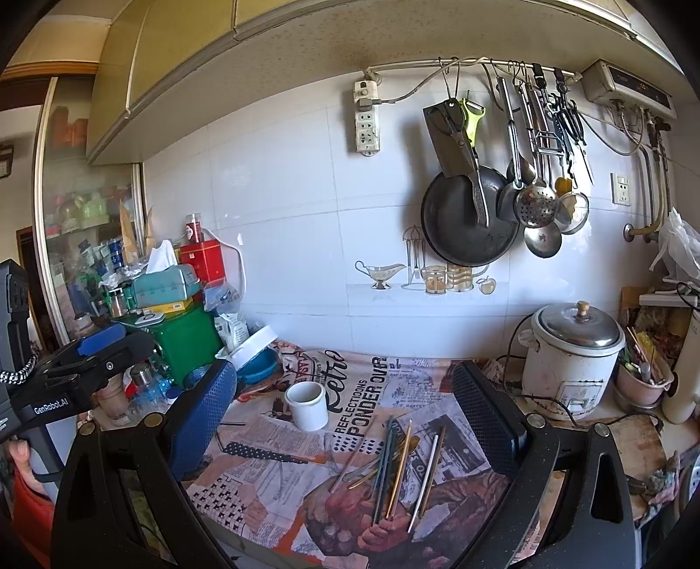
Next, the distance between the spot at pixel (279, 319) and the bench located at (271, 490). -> approximately 21.2 inches
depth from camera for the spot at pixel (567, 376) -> approximately 15.0 inches
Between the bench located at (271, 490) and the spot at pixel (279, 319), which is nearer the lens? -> the bench located at (271, 490)
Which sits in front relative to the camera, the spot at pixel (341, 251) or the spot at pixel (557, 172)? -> the spot at pixel (557, 172)
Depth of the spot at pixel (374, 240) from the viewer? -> approximately 26.7 inches
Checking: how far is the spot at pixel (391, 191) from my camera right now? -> approximately 24.6 inches
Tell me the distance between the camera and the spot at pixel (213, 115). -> approximately 26.0 inches
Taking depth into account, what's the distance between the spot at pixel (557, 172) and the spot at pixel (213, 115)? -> approximately 38.4 inches
